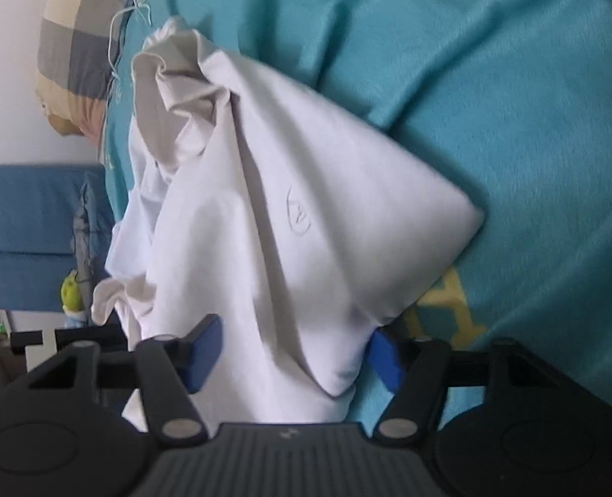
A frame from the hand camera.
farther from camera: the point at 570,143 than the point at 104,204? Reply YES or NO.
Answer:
NO
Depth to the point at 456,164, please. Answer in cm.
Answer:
13.4
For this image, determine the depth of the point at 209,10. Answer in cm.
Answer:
32.6
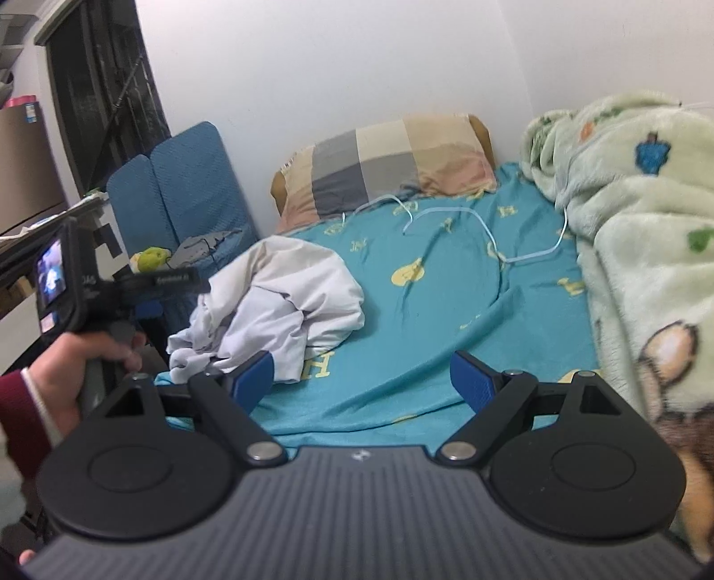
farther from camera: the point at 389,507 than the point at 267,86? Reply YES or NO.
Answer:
NO
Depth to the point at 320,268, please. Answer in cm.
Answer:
47.0
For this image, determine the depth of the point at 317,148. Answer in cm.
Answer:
111.8
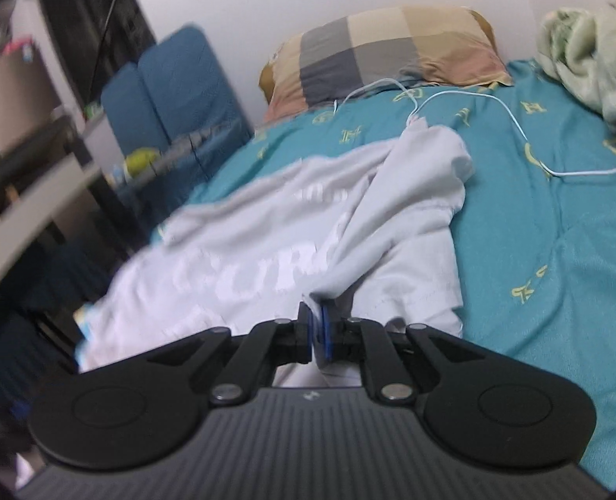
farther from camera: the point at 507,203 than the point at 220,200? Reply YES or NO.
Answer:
NO
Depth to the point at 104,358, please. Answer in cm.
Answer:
21.2
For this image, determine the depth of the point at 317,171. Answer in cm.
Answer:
32.2
